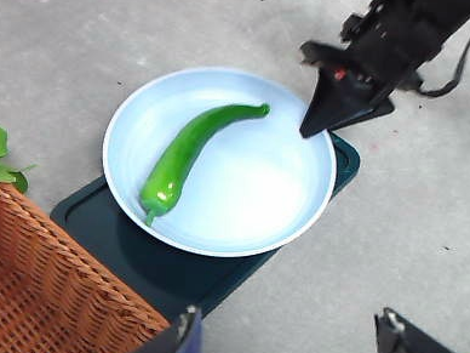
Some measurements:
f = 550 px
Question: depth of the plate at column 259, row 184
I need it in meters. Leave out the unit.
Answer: 0.522

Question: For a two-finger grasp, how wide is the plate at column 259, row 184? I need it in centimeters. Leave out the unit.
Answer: 20.5

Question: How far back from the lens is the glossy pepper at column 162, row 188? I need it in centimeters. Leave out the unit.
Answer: 45.7

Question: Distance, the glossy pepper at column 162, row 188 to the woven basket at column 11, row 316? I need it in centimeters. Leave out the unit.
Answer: 14.8

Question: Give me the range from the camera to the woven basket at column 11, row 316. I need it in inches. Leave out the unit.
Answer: 16.3

